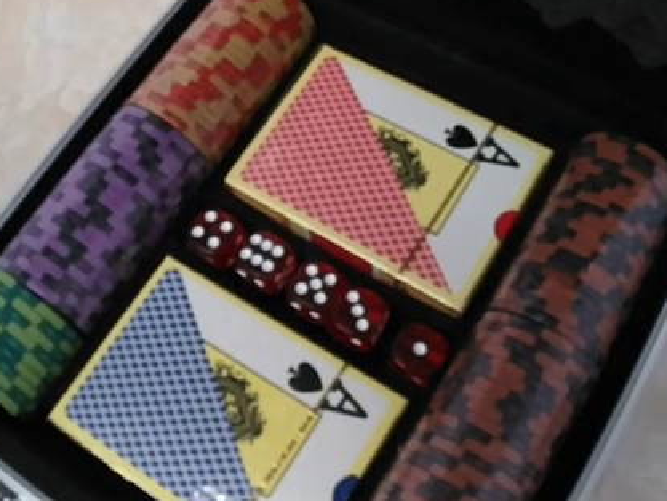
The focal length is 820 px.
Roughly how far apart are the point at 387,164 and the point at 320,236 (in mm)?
33

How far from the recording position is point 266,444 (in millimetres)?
235

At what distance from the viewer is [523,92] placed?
267 millimetres

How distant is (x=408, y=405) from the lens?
24.1 centimetres

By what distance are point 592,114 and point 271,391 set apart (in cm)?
13.6

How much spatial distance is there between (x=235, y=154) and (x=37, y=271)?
0.260 ft

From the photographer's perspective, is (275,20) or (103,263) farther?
(275,20)

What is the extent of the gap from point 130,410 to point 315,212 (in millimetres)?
86

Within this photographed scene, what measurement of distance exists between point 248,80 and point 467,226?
8.9 centimetres

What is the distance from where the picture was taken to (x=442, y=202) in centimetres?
26.2

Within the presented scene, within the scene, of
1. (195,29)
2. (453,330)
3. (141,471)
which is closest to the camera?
(141,471)

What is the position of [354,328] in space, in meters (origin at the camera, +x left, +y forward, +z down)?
(-0.006, 0.253, 0.024)

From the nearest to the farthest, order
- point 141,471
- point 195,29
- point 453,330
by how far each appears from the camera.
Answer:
1. point 141,471
2. point 453,330
3. point 195,29

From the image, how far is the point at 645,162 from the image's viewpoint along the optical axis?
9.60 inches

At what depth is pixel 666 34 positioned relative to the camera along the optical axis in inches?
9.31

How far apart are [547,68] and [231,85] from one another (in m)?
0.106

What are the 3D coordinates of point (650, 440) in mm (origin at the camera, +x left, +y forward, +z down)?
(-103, 254, 62)

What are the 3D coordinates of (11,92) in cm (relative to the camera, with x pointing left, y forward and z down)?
(13.4, 32.2, -6.6)

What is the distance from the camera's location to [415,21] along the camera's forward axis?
0.275 m

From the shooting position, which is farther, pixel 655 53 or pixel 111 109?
pixel 111 109

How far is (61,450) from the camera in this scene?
0.775 feet

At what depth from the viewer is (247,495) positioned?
0.752 feet

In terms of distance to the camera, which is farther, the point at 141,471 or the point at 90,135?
the point at 90,135
